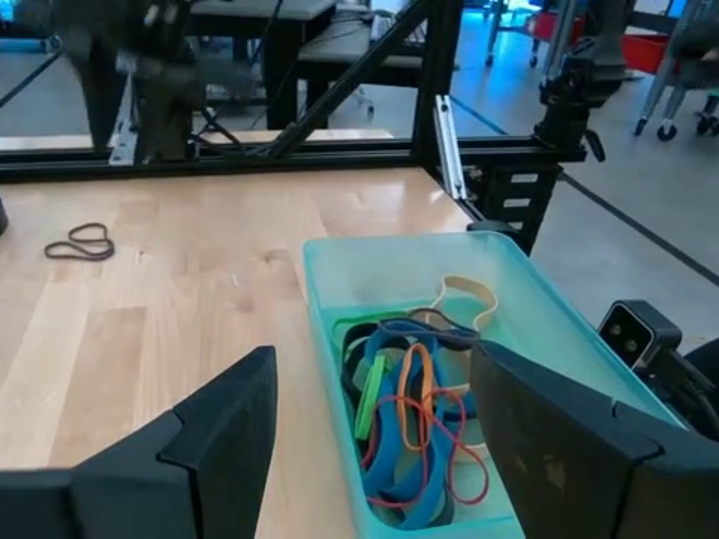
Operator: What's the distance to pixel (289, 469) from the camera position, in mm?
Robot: 295 mm
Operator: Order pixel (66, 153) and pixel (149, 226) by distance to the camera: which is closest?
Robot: pixel (149, 226)
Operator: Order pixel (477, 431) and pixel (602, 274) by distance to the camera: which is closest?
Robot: pixel (477, 431)
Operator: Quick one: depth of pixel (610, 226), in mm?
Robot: 2312 mm
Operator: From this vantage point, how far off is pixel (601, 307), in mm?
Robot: 1772 mm
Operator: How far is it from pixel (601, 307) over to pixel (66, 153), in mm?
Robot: 1720 mm
